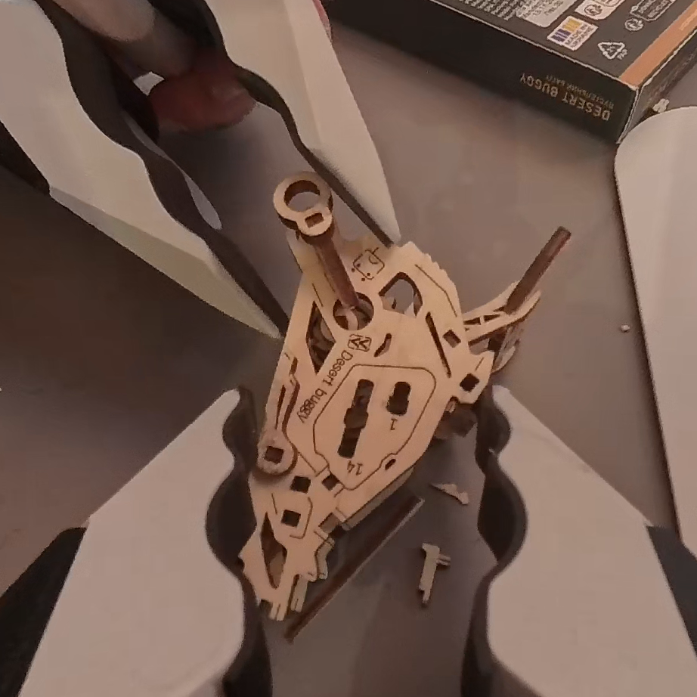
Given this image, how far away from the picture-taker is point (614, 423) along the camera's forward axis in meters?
0.18

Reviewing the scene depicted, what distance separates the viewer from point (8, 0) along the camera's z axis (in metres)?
0.15

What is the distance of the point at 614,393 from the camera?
183mm

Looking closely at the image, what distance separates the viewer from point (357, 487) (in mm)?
134

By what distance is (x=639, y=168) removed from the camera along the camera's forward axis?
22.7 cm

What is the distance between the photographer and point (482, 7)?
251 millimetres

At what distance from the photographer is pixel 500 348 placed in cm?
16.1

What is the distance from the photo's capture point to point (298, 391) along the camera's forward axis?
142 mm

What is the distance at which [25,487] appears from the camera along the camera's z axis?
7.62 inches
